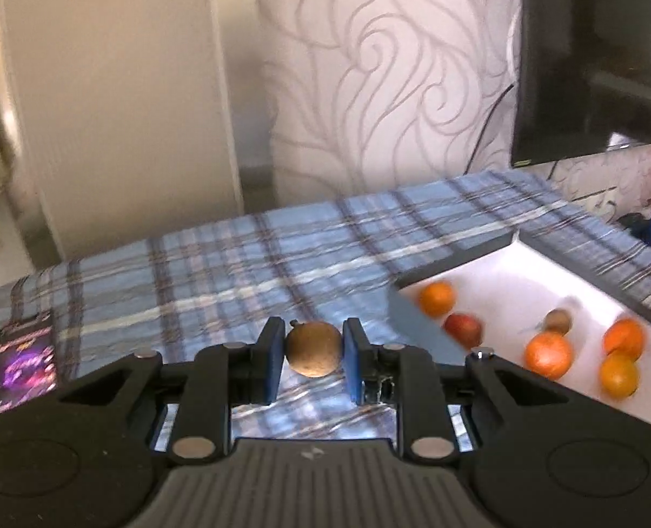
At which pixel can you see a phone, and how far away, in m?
(28, 365), 0.305 m

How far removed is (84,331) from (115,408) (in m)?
0.36

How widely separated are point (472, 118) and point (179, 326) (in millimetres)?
657

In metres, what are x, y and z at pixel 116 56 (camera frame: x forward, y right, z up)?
(0.419, -0.269, 0.263)

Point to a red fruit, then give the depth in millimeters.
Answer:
(464, 330), 307 millimeters

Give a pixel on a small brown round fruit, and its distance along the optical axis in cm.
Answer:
(312,350), 13.7 cm

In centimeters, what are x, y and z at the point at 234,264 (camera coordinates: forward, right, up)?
(44.5, -10.1, -0.1)

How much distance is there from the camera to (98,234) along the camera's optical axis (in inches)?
20.78

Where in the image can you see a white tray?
(505, 284)

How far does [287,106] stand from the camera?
592mm

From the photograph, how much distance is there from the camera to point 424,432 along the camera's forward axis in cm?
6.7

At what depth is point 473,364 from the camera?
91 mm

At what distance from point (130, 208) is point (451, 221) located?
447mm

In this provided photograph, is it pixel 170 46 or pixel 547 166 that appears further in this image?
pixel 547 166

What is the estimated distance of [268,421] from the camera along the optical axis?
0.921 feet

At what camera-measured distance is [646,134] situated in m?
0.88

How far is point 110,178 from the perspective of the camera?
49.7cm

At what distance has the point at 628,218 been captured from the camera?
1126mm

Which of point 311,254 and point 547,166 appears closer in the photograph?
point 311,254

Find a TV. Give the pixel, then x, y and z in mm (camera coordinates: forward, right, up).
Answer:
(597, 52), at (646, 605, 449)

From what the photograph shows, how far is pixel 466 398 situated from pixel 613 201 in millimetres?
1366

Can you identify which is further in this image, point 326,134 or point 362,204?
point 326,134
